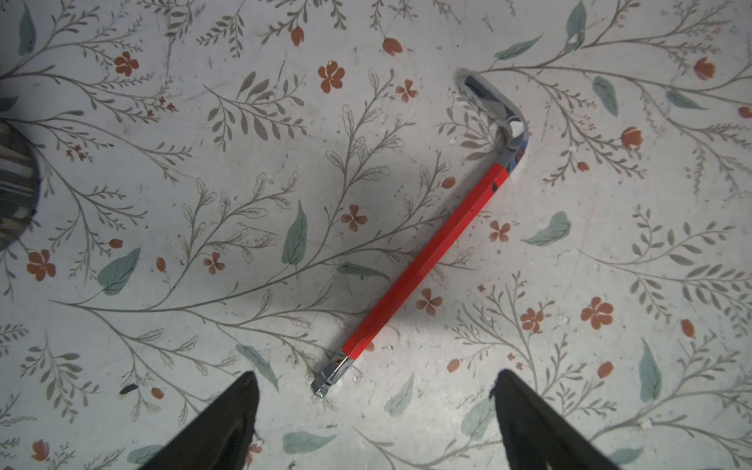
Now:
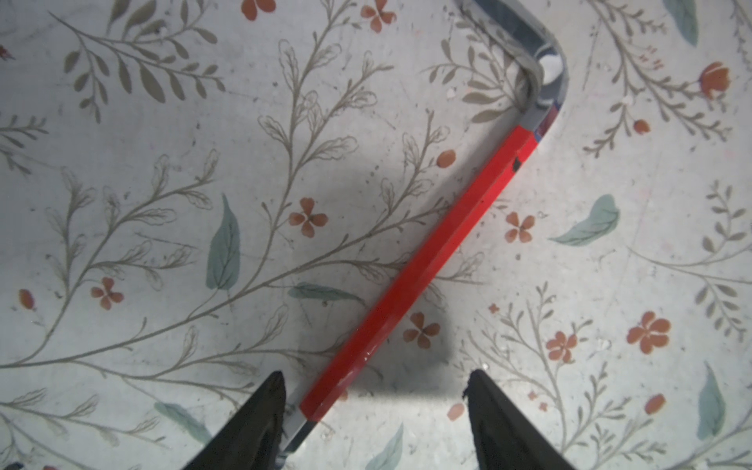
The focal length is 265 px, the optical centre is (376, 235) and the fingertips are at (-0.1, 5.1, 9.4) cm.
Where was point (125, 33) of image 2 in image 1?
[248, 98]
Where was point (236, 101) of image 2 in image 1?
[312, 141]
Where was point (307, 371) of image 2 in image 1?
[346, 326]
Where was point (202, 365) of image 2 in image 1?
[272, 318]
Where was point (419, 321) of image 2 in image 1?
[427, 294]
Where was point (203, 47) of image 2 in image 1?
[295, 108]
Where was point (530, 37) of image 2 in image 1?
[504, 109]
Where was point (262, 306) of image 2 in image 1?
[318, 278]
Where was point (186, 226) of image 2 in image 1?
[272, 220]
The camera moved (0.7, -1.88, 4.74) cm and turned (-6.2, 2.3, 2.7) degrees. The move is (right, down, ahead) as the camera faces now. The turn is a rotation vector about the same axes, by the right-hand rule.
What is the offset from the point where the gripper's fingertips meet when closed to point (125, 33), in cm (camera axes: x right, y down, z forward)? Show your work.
In image 1: (248, 98)
Lens distortion: small
With the camera's turn undone = (248, 98) rotated by (6.2, -2.3, -2.7) degrees = (218, 63)
Disparity in x = 218 - 125 = 93 px
Pixels from centre = 218 - 376 = -158 px
Depth = (focal length * move right - pixels from centre * move ahead) / disparity = (265 * 0.7 - (-158) * 4.74) / 93 = (185.5 - (-748.92)) / 93 = 934.42 / 93 = 10.0 cm
Right of the camera ~ -9.5 cm
Down from the camera ~ -7.1 cm
From the fingertips = (right, down, depth) - fingertips = (-9.5, -7.1, 10.0) - (-0.1, 5.1, 9.4) = (-9.4, -12.2, 0.6) cm
Between the fingers? no
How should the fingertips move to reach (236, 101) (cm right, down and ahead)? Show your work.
In image 1: (312, 141)
Lens distortion: small
With the camera's turn undone = (312, 141) rotated by (6.2, -2.3, -2.7) degrees = (292, 110)
Disparity in x = 292 - 236 = 56 px
Pixels from centre = 292 - 376 = -84 px
Depth = (focal length * move right - pixels from centre * move ahead) / disparity = (265 * 0.7 - (-84) * 4.74) / 56 = (185.5 - (-398.16)) / 56 = 583.66 / 56 = 10.4 cm
Right of the camera ~ -5.5 cm
Down from the camera ~ -4.9 cm
From the fingertips = (right, down, depth) - fingertips = (-5.5, -4.9, 10.4) - (-0.1, 5.1, 9.4) = (-5.4, -10.0, 1.0) cm
Between the fingers? no
